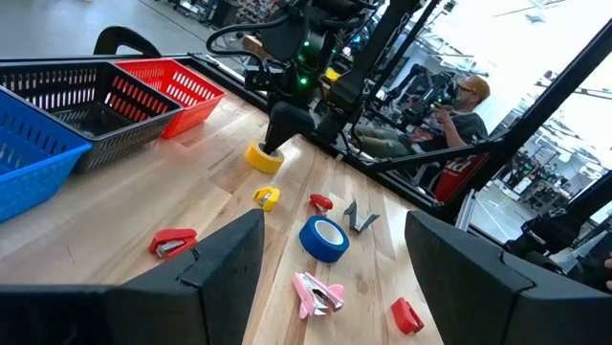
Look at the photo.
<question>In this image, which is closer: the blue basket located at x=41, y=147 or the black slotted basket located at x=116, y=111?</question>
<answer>The blue basket</answer>
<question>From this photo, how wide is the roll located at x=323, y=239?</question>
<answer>5.9 cm</answer>
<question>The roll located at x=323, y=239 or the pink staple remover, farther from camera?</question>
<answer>The roll</answer>
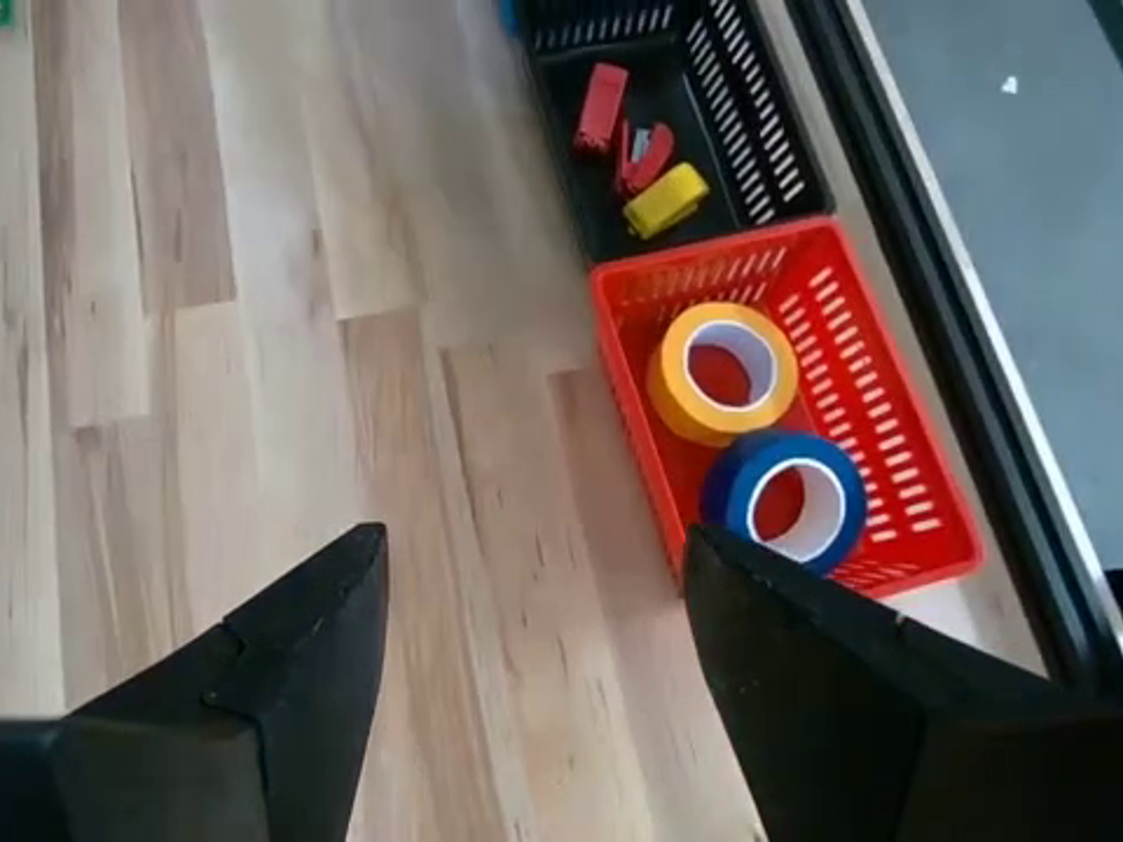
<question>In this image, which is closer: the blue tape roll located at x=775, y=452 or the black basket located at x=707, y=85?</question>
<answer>The blue tape roll</answer>
